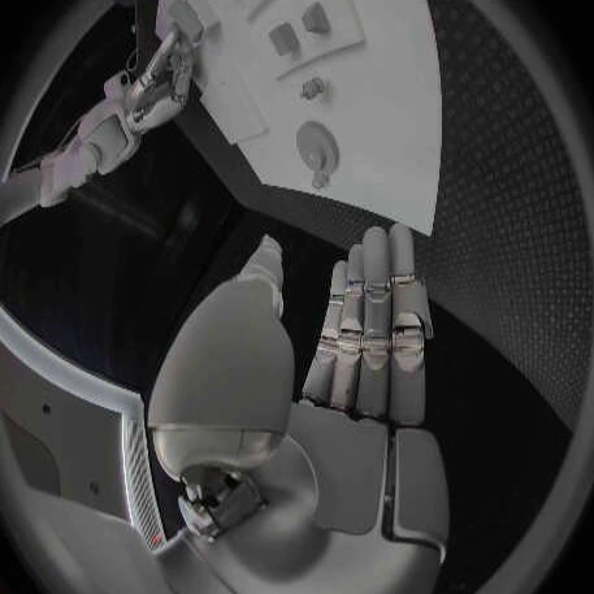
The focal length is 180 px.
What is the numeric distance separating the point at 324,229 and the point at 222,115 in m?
0.254

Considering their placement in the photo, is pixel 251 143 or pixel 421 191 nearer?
pixel 421 191

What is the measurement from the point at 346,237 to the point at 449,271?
0.173m

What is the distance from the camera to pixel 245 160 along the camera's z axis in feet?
1.127

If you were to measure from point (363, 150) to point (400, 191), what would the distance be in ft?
0.158

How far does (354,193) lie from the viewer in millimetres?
198

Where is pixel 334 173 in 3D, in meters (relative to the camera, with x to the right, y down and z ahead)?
(0.046, -0.121, 0.196)

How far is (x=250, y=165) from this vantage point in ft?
1.140

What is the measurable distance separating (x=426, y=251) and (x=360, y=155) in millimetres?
113

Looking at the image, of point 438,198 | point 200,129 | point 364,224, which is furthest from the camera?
point 200,129

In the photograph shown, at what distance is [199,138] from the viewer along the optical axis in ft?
1.326

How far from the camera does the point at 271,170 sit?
300 millimetres

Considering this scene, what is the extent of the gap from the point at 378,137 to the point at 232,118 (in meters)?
0.242

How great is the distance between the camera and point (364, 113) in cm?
11.2

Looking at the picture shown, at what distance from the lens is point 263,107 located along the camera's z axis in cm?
17.8

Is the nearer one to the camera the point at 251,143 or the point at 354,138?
the point at 354,138

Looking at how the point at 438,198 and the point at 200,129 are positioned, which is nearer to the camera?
the point at 438,198

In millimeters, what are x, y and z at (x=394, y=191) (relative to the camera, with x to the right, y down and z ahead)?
(97, -84, 151)

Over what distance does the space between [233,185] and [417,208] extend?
1.851ft

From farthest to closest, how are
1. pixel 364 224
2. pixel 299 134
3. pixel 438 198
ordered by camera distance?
pixel 364 224 → pixel 299 134 → pixel 438 198

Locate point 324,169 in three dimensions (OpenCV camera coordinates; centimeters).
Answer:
(3.1, -11.7, 18.4)

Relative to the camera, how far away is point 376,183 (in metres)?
0.162

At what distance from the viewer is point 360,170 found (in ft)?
0.539
